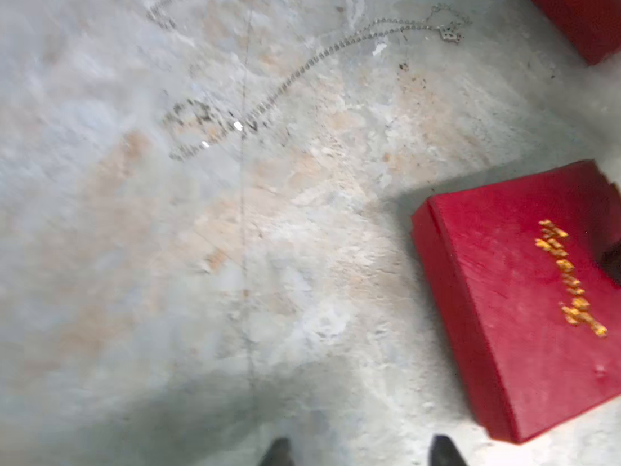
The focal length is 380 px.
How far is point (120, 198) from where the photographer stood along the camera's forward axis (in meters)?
0.170

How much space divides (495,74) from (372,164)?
0.330ft

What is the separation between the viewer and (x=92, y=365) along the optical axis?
0.485 ft

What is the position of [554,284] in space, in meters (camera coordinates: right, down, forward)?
(0.092, 0.018, 0.131)

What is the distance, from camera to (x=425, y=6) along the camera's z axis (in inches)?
8.89

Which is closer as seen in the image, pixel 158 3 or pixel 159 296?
pixel 159 296

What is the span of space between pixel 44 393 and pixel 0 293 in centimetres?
3.9

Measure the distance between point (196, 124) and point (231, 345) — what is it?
96mm

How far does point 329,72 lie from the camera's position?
0.662ft

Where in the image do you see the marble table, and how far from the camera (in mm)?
(30, 240), 162 mm

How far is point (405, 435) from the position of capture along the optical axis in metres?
0.144

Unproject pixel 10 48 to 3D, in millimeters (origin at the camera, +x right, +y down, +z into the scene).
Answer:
(-134, -79, 193)

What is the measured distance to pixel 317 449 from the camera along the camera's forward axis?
14.1cm

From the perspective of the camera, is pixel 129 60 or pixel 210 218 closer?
pixel 210 218

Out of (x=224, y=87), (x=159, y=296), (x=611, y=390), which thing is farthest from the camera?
(x=224, y=87)

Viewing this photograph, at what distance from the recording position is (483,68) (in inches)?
8.37

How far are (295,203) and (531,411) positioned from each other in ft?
0.392

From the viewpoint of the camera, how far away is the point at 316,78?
0.657ft
